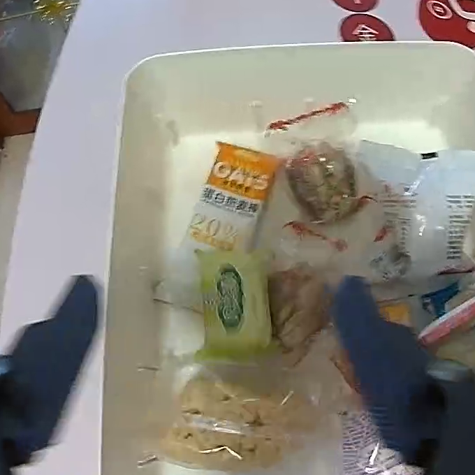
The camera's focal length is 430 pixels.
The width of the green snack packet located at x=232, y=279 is 39 mm.
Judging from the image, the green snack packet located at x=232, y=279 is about 65 mm long.
